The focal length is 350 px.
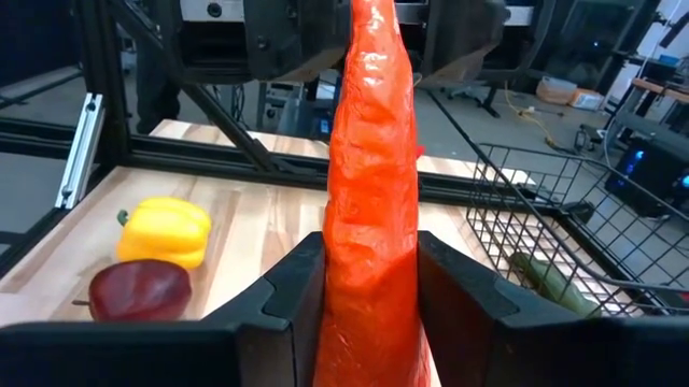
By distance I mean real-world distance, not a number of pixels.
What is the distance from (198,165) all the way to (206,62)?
386 mm

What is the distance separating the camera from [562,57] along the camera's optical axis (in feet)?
14.77

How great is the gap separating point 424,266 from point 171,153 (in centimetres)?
54.7

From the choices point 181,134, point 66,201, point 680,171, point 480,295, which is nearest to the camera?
point 480,295

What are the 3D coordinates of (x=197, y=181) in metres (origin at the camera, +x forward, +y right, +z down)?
(0.519, -0.214, -0.015)

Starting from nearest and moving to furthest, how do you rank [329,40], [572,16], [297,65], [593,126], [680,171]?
1. [329,40]
2. [297,65]
3. [680,171]
4. [593,126]
5. [572,16]

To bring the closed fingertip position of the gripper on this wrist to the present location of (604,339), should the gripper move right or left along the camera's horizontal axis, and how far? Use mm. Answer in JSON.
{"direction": "right", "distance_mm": 18}

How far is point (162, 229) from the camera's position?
1.079 feet

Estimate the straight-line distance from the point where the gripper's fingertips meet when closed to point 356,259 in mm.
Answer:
23

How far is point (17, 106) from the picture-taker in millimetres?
2309

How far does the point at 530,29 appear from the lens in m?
0.18

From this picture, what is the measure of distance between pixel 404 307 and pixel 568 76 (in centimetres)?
561.3

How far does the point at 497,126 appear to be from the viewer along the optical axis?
3.67m

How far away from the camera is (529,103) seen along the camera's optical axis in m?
4.53

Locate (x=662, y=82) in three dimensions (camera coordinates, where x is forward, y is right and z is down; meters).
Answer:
(2.997, 2.763, -0.941)

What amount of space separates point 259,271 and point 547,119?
460.6cm

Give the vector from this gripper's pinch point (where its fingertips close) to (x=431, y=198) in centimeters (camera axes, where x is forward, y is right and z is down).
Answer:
(47.4, 13.7, -0.7)

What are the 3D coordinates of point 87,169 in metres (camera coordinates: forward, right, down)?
(0.442, -0.323, -0.028)

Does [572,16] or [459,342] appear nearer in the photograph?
[459,342]

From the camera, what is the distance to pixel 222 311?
6.2 cm

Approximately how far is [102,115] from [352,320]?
0.51m

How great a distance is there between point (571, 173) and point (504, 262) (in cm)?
303.6

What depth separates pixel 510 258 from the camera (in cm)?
48.8

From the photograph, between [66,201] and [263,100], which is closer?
[66,201]

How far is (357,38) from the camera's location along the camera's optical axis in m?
0.10

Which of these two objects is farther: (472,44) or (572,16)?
(572,16)

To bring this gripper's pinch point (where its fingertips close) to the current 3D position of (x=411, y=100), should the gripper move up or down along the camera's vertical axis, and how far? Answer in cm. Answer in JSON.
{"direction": "up", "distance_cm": 4.4}
